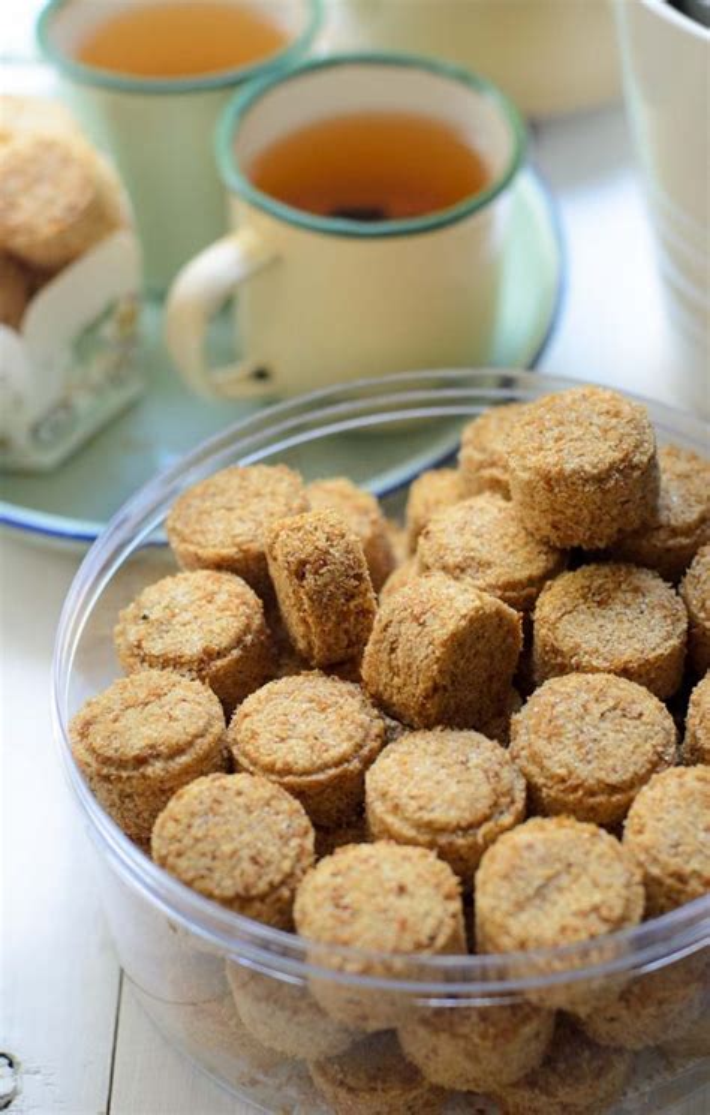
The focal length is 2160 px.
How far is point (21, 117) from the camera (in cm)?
55.1
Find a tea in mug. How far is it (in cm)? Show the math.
Pixel: (370, 167)
Edges: (247, 170), (487, 167)
Size in pixels = √((487 − 247)² + (170 − 167)²) = 240 px
Real size ≈ 6.3 cm
Distance = focal length × real size ÷ size in pixels = 2160 × 6.3 ÷ 240 = 56.7 cm
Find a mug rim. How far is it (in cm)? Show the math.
Pixel: (349, 225)
Edges: (214, 150), (526, 141)
Size in pixels = √((526 − 214)² + (150 − 141)²) = 312 px
Real size ≈ 7.7 cm
Distance = focal length × real size ÷ size in pixels = 2160 × 7.7 ÷ 312 = 53.3 cm
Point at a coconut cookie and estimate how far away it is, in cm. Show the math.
Pixel: (376, 923)
Edges: (331, 1016), (412, 848)
Size in pixels = √((412 − 331)² + (1016 − 848)²) = 187 px
Real size ≈ 3.4 cm
Distance = focal length × real size ÷ size in pixels = 2160 × 3.4 ÷ 187 = 39.3 cm
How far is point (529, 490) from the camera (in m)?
0.44
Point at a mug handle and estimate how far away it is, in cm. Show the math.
Pixel: (204, 306)
Edges: (202, 394), (222, 237)
Size in pixels = √((222 − 202)² + (394 − 237)²) = 158 px
Real size ≈ 3.9 cm
Distance = focal length × real size ÷ size in pixels = 2160 × 3.9 ÷ 158 = 53.3 cm
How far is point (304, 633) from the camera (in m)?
0.44
